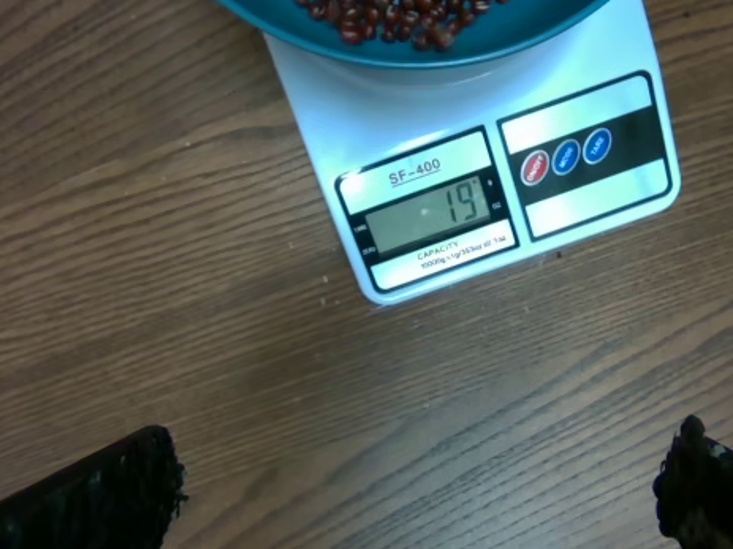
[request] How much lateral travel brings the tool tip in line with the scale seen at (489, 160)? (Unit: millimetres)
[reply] right: 26
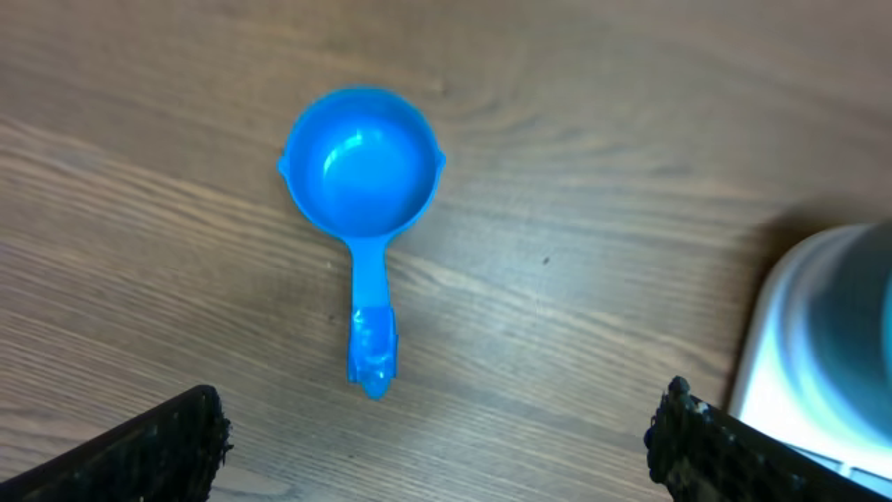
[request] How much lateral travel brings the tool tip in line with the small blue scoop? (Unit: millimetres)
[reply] left: 58
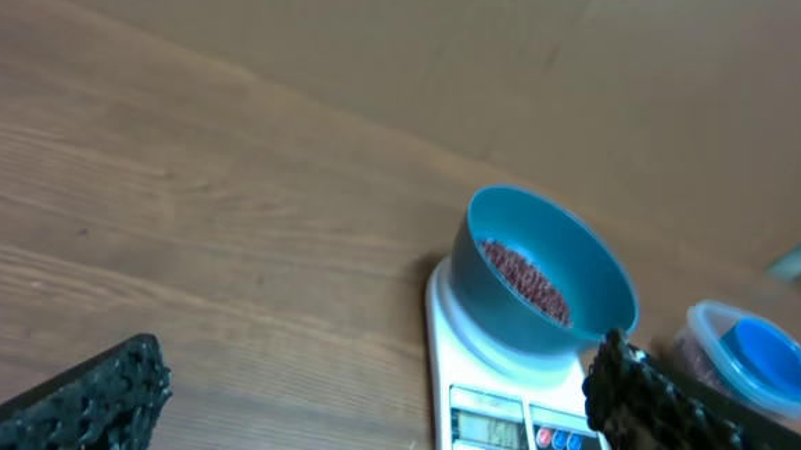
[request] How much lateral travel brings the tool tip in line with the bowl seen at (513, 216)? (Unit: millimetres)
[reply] right: 128
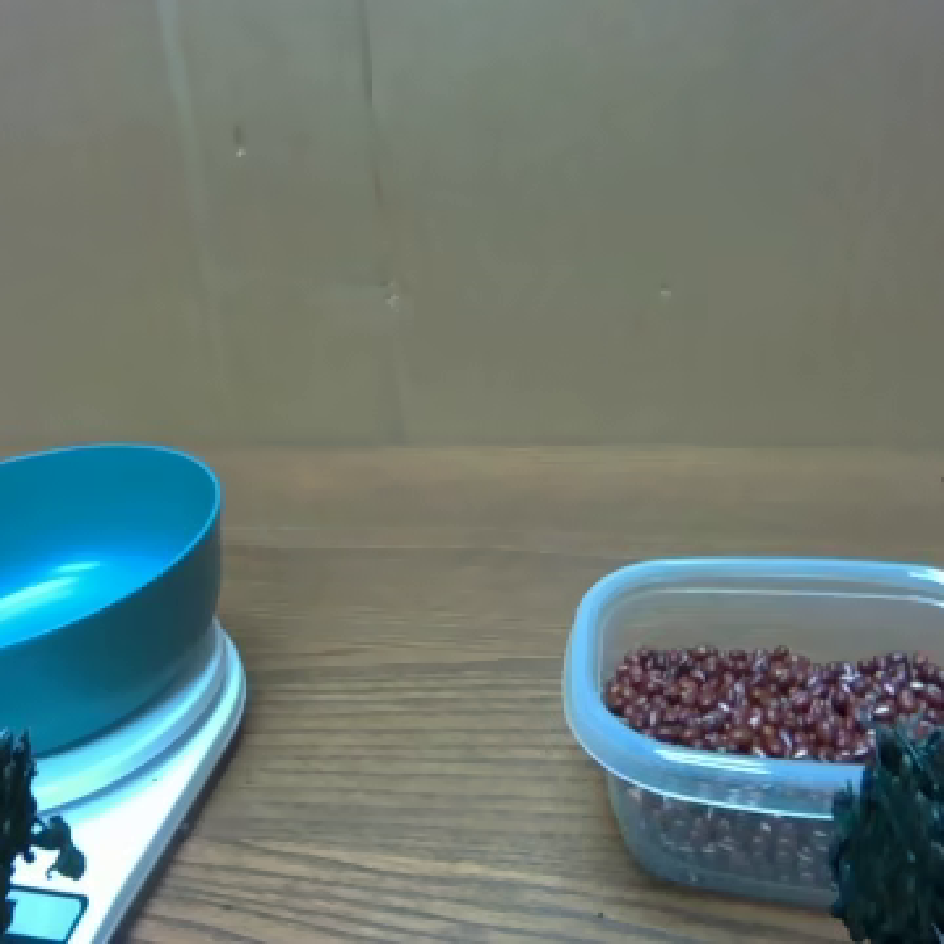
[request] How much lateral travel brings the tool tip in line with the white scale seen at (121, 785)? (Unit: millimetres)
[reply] left: 123
